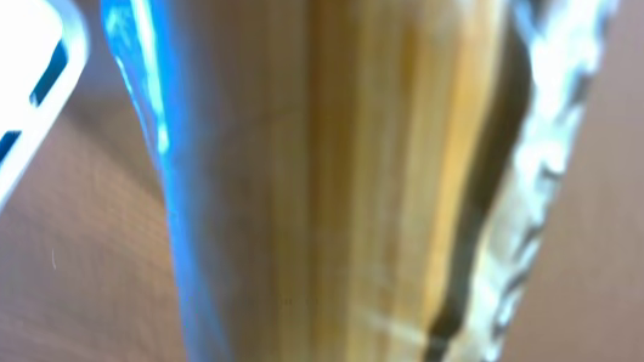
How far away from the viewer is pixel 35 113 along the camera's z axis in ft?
0.528

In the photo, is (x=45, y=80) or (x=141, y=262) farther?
(x=141, y=262)

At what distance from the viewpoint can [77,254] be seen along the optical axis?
9.27 inches

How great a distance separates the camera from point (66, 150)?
0.830ft

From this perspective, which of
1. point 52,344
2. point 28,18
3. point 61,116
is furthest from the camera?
point 61,116

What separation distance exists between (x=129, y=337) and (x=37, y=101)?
157 mm

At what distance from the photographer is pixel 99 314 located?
0.235 metres

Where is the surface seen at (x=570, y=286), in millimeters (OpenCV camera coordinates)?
(261, 110, 402)

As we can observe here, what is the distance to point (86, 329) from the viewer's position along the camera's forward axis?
0.738 ft

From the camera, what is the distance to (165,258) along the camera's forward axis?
11.68 inches

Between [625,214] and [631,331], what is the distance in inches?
8.35

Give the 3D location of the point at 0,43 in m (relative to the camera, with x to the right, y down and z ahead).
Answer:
(-0.121, -0.052, 0.152)

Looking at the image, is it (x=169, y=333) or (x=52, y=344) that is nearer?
(x=52, y=344)

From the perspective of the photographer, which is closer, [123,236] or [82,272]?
[82,272]

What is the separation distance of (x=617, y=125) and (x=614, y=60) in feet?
0.182

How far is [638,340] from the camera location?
1.519 ft

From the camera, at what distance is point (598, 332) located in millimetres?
455

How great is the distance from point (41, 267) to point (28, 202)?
0.123ft

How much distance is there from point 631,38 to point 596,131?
0.069 meters

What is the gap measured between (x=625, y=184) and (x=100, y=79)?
15.96 inches

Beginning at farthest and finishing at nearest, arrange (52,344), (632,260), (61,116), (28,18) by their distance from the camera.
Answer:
(632,260)
(61,116)
(52,344)
(28,18)

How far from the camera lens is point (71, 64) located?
174 millimetres

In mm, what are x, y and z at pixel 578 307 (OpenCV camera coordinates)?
(287, 142, 426)
